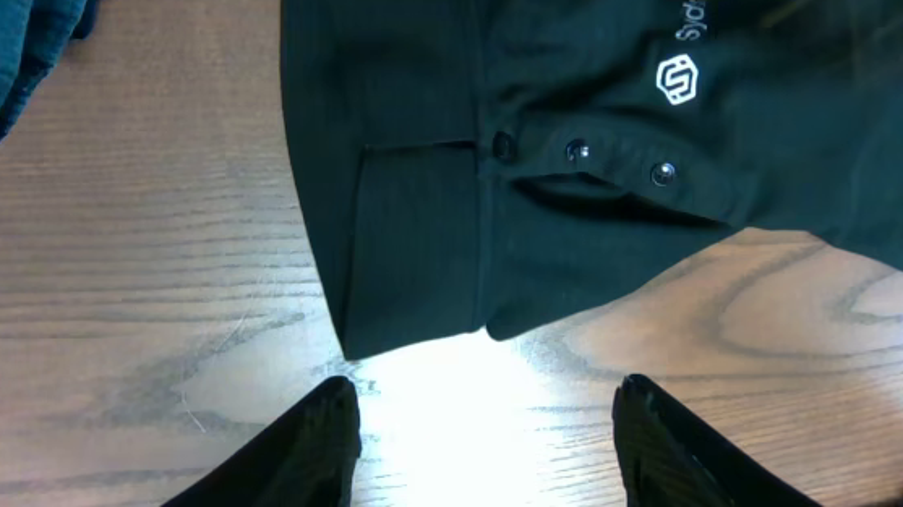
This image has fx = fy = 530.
fingertip distance (the black cloth at pixel <587, 94>): 18.5 centimetres
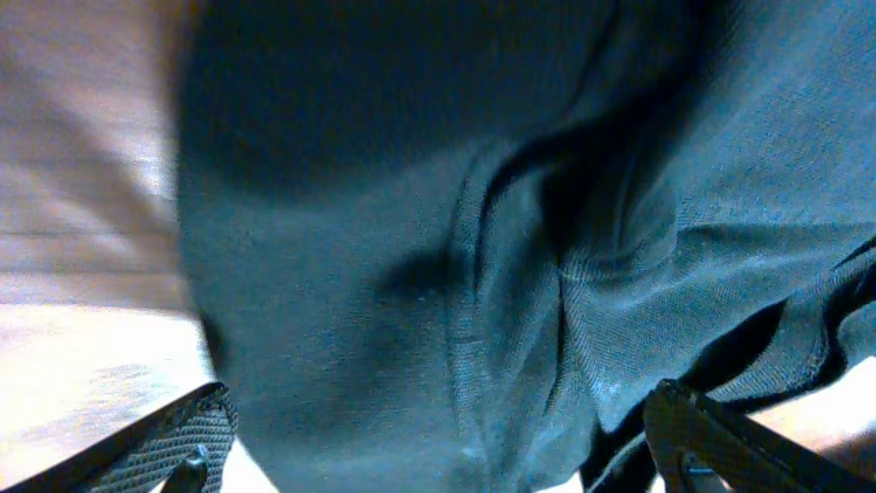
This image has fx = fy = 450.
fingertip distance (the black cloth at pixel <527, 199>): 5.6 centimetres
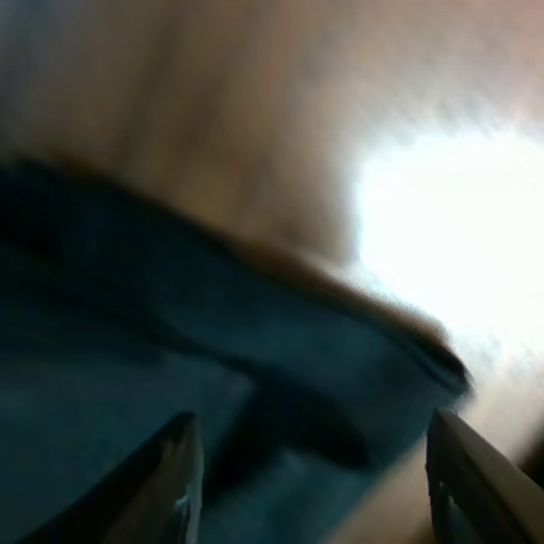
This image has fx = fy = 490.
fingertip distance (the black fabric at pixel <52, 318>): 7.3 centimetres
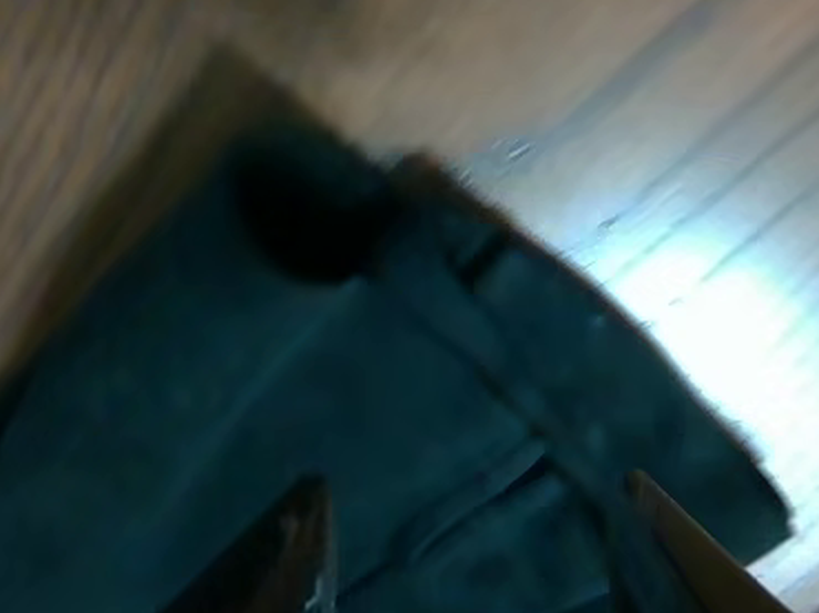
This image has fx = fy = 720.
fingertip distance (the black fabric at pixel <333, 333>): 9.4 centimetres
